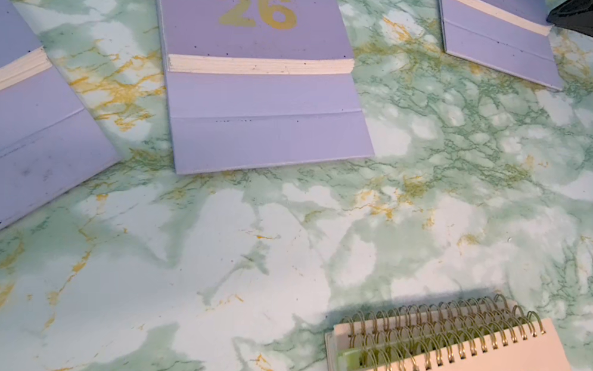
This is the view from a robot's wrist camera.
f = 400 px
Question: closer to camera: the spot at (387, 256) or the spot at (143, 210)? Return JSON.
Answer: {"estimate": "spot at (143, 210)"}

Question: closer to camera: the spot at (210, 241) or the spot at (545, 89)? Return JSON.
Answer: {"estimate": "spot at (210, 241)"}

Question: closer to camera: the spot at (230, 118) or the spot at (517, 117)? Return JSON.
Answer: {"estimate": "spot at (230, 118)"}

